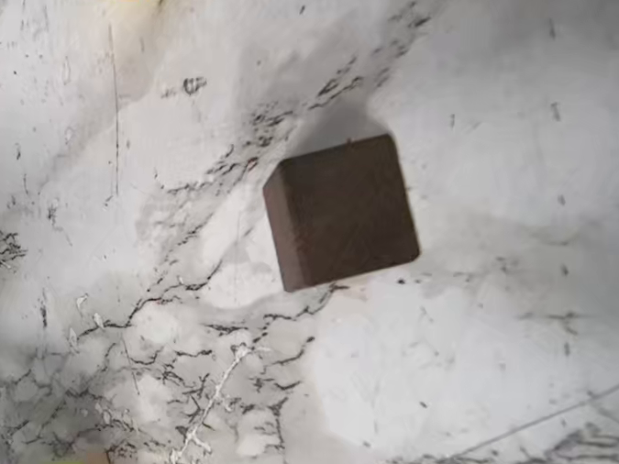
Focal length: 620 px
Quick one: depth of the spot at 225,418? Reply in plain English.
Close to 193 millimeters.
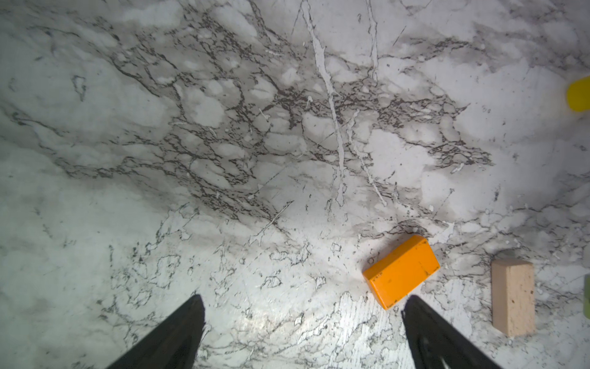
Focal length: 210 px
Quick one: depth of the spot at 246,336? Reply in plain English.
Close to 159 millimeters.
